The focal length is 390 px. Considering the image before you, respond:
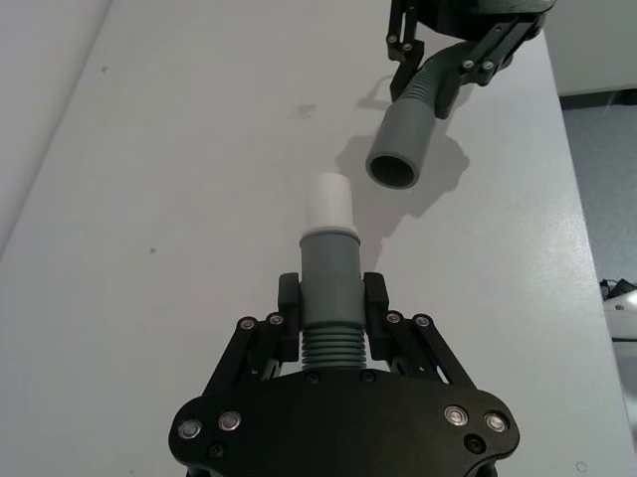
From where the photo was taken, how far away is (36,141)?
408 millimetres

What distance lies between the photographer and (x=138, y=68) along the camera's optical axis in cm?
44.9

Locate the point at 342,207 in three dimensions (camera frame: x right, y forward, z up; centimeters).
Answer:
(1.0, 15.9, 1.3)

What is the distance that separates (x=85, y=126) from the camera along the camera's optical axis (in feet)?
1.32

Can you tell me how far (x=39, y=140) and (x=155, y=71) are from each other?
0.473 feet

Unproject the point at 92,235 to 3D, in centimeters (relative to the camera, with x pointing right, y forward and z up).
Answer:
(-18.9, 32.6, 0.4)

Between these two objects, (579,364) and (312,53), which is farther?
(312,53)

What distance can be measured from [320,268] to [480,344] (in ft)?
0.50

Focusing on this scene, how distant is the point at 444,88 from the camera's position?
211 millimetres

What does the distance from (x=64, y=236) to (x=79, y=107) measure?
0.569 ft

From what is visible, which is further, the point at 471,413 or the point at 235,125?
the point at 235,125

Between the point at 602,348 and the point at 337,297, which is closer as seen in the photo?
the point at 337,297

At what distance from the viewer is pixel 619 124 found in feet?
3.12

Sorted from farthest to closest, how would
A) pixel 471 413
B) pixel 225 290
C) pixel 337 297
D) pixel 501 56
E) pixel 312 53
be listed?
pixel 312 53
pixel 225 290
pixel 501 56
pixel 337 297
pixel 471 413

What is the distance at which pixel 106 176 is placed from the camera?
0.36m

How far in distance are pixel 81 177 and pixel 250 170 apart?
16.3 cm

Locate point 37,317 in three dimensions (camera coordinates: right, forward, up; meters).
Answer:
(-0.209, 0.290, -0.058)

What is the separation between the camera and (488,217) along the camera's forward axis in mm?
290

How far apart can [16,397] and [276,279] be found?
18.9 centimetres

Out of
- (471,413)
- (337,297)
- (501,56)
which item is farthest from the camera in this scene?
(501,56)

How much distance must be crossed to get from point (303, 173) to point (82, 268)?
19.4 cm

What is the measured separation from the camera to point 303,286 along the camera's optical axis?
0.15m

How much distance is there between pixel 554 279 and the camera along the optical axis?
0.858ft
